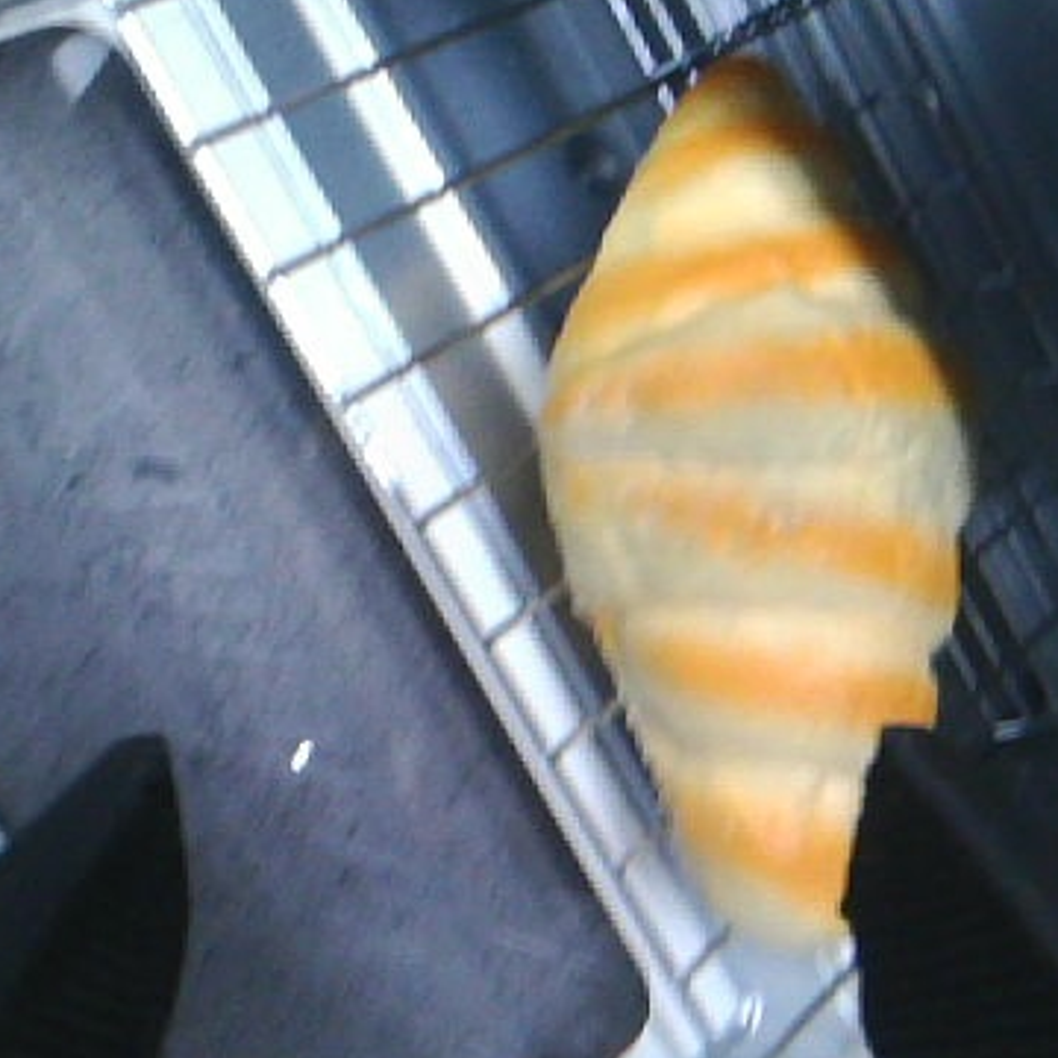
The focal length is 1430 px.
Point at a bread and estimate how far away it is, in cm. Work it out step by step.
Location: (750, 436)
Opposite edges: (562, 556), (965, 448)
Size in the image = √((965 - 562)² + (556 - 448)²) = 417 px
Actual size ≈ 6.9 cm
Depth = focal length × actual size / size in the image = 1430 × 6.9 / 417 = 23.7 cm
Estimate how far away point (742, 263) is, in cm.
21.9
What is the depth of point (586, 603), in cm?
23.9
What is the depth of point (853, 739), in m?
0.228
